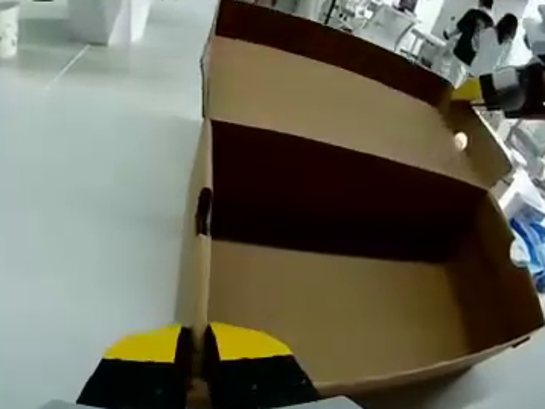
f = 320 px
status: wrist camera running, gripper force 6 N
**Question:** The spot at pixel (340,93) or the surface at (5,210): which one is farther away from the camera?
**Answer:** the spot at pixel (340,93)

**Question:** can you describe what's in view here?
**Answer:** an open, empty cardboard box sits on a white table, with its lid flipped back. black and yellow gripper fingers are at the box's edge at the bottom, and another black and yellow tipped gripper is near the far right. there are people and some clutter in the blurry background.

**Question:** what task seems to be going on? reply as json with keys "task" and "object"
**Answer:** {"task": "opening or closing a box", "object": "cardboard box"}

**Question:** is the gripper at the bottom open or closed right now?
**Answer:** closed, or nearly closed

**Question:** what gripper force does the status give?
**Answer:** 6 N

